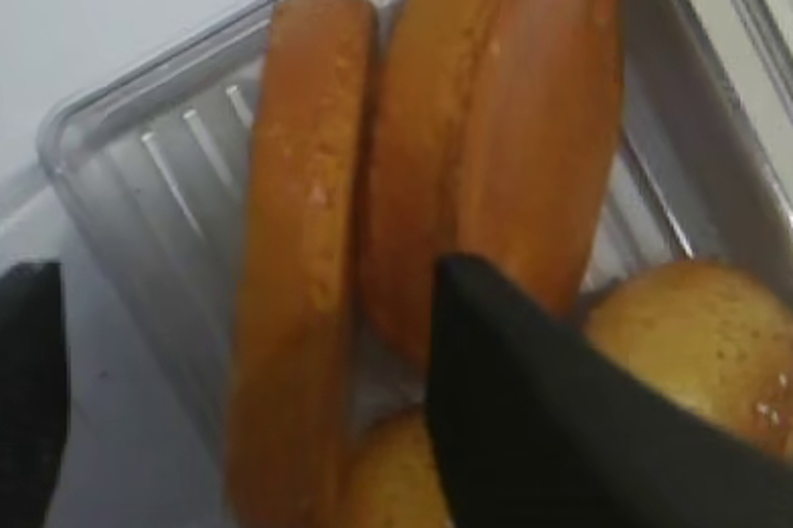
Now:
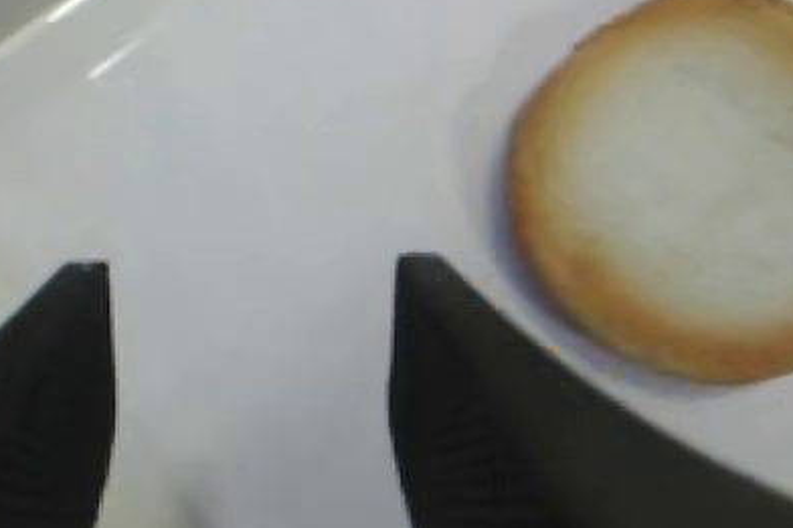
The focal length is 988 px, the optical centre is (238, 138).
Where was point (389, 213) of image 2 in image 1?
out of view
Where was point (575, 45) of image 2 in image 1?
out of view
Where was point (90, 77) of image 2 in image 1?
out of view
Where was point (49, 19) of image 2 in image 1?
out of view
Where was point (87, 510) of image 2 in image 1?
on the gripper
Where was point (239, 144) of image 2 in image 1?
out of view
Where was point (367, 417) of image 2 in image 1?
out of view
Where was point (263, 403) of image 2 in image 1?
out of view
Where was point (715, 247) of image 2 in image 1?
out of view
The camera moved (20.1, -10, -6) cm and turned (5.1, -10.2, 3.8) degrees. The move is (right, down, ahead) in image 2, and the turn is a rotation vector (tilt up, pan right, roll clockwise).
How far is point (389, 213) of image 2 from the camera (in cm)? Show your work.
Match in image 1: out of view, so can't triangulate
Estimated depth ≈ 27.0 cm
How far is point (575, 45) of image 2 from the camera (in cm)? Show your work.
Match in image 1: out of view, so can't triangulate
Estimated depth ≈ 25.3 cm
